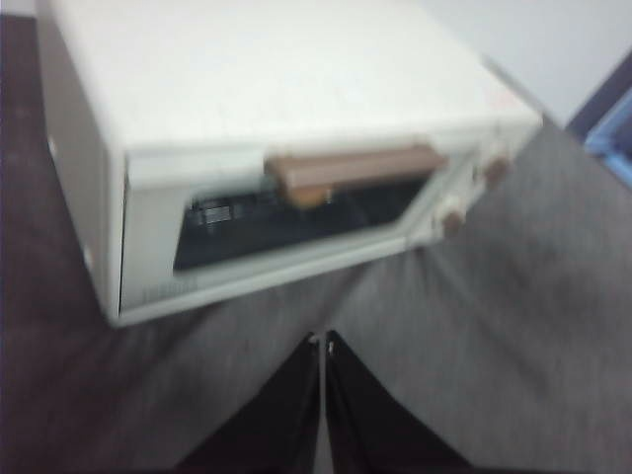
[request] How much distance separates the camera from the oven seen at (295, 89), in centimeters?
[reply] 28.1 cm
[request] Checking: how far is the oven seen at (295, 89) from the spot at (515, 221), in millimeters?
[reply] 483 mm
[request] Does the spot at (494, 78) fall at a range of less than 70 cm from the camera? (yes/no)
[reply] Yes
